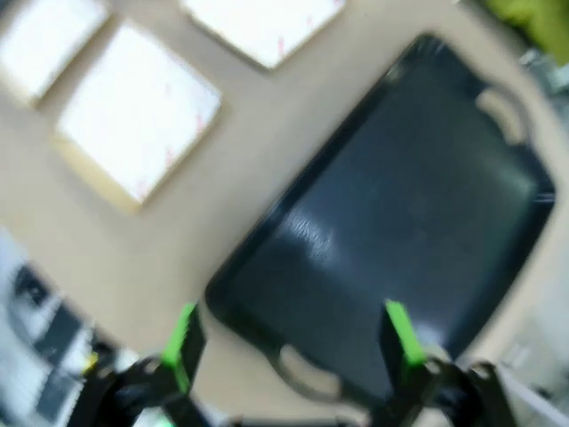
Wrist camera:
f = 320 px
Tell me the distance from the camera to the surface at (231, 203).
Answer: 0.306 m
If I'm looking through this camera, how far away is the surface at (322, 88)?
Answer: 0.307 m
How far from the camera would you say the surface at (366, 294) is?
Answer: 0.322 m
Range to the surface at (238, 403)?
Answer: 0.326 m
Who's farther from the camera here, the surface at (49, 228) or the surface at (462, 332)?
Answer: The surface at (462, 332)
I'd like to know the distance between the surface at (436, 266) and the surface at (462, 332).
Answer: 0.097 m
